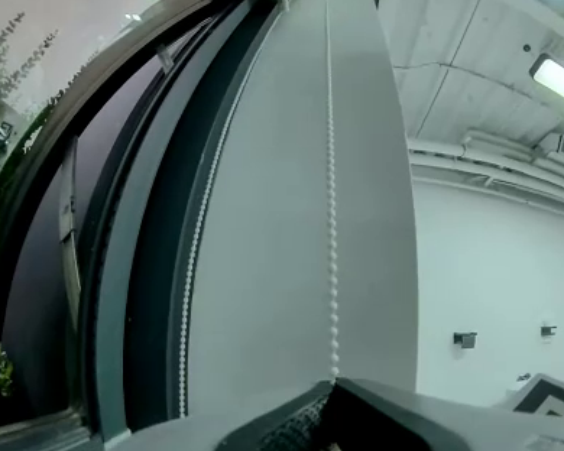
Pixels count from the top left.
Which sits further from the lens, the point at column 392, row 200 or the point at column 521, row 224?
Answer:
The point at column 521, row 224 sits farther back.
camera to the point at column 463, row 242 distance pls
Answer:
Maybe 143 centimetres.
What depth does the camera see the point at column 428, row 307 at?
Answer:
The camera is 131 centimetres from the point at column 428, row 307.
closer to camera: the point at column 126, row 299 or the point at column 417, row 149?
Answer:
I'd say the point at column 126, row 299.
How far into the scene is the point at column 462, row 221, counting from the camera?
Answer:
Roughly 149 centimetres.
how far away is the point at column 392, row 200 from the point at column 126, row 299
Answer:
Roughly 27 centimetres.
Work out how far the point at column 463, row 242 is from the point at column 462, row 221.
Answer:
Roughly 18 centimetres in a straight line.
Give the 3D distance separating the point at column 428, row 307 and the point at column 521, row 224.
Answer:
Roughly 135 centimetres.
